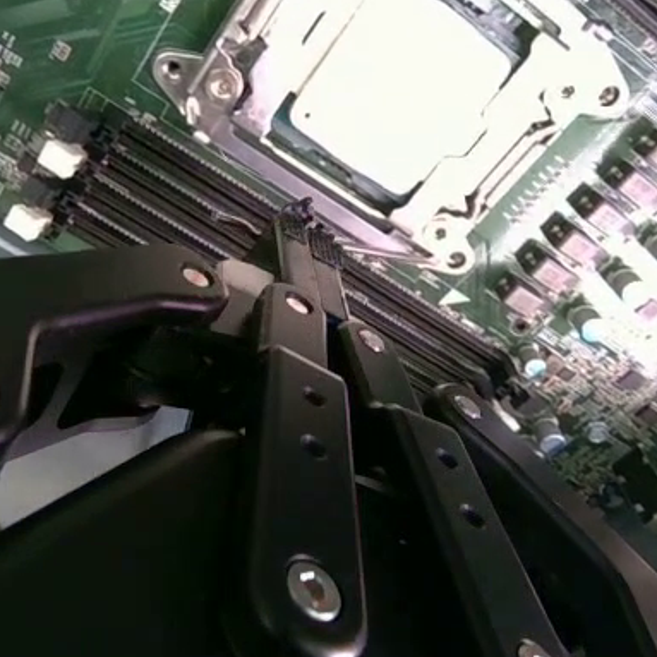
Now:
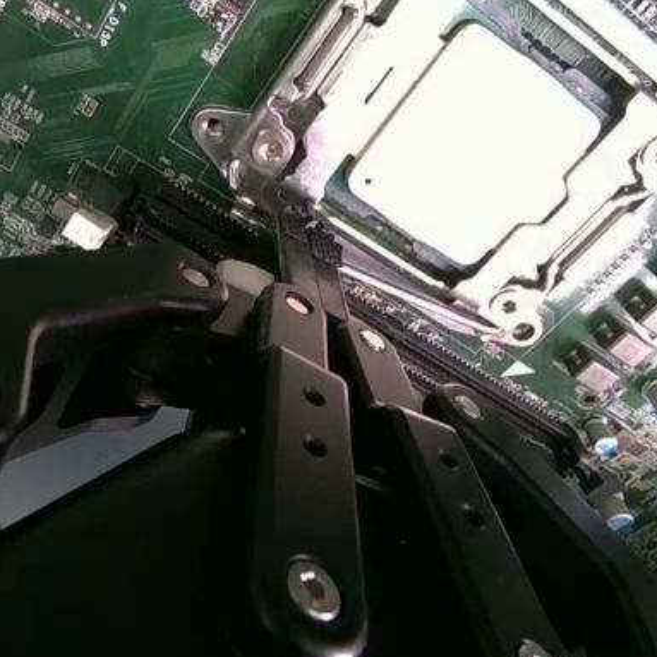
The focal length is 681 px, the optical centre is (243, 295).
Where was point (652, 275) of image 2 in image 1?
[569, 206]
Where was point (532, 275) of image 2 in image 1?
[461, 206]
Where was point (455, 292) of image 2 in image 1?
[391, 221]
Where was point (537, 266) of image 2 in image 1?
[465, 197]
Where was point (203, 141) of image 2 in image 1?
[163, 82]
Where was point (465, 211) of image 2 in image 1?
[395, 144]
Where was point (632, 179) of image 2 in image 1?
[543, 115]
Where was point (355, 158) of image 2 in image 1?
[296, 95]
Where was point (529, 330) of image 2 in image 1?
[461, 258]
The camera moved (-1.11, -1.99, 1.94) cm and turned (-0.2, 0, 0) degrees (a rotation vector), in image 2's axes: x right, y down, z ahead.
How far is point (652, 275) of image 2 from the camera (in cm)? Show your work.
Match in image 1: (569, 206)
Lens distortion: small
Corrected for the turn = (569, 206) rotated by (0.2, 0, 0) degrees = (569, 204)
Disparity in x = 569 - 652 = -83 px
Pixels from centre = 569 - 243 = 326 px
Depth = (focal length * move right - pixels from centre * move ahead) / disparity = (681 * (-1.11) - 326 * 1.94) / (-83) = (-755.91 - 632.44) / (-83) = -1388.35 / (-83) = 16.7 cm
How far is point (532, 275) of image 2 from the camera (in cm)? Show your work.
Match in image 1: (461, 206)
Lens distortion: small
Corrected for the turn = (461, 206) rotated by (0.2, 0, 0) degrees = (461, 204)
Disparity in x = 461 - 532 = -71 px
Pixels from centre = 461 - 243 = 218 px
Depth = (focal length * move right - pixels from centre * move ahead) / disparity = (681 * (-1.11) - 218 * 1.94) / (-71) = (-755.91 - 422.92) / (-71) = -1178.83 / (-71) = 16.6 cm
